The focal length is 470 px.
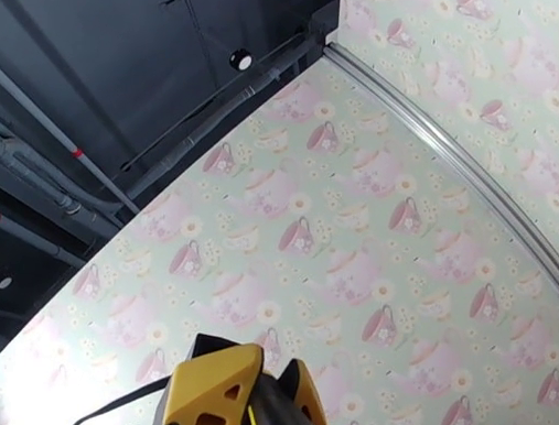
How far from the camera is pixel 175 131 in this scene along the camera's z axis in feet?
12.379

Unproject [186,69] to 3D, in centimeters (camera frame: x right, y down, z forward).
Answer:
(-69.4, -113.6, 345.7)

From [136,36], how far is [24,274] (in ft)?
6.504

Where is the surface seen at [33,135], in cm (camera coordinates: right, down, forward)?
(-150.1, -53.4, 256.8)

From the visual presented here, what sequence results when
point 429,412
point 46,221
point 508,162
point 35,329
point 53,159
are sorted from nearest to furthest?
point 429,412 → point 508,162 → point 35,329 → point 53,159 → point 46,221

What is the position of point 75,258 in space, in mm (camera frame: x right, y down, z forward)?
(-1500, 303, 3189)

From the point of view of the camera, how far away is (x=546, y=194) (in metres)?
0.663

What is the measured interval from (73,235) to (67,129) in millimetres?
914

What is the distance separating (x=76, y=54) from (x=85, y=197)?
36.97 inches

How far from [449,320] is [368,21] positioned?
527mm

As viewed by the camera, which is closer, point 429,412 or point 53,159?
point 429,412

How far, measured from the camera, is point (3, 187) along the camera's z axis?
2.484 meters

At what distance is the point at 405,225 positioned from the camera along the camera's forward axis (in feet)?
2.536

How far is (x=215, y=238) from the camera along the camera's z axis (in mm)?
789

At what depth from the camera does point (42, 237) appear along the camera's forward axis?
2.817m

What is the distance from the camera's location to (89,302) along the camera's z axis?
76.9cm

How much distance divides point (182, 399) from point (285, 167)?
2.300 feet

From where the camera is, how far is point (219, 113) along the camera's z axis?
3800mm

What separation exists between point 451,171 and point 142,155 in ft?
10.545

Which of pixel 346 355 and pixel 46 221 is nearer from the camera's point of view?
pixel 346 355

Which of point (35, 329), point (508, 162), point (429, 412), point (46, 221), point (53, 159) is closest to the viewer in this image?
point (429, 412)

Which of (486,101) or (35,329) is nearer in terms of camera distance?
(486,101)

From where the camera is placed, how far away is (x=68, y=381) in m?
0.720
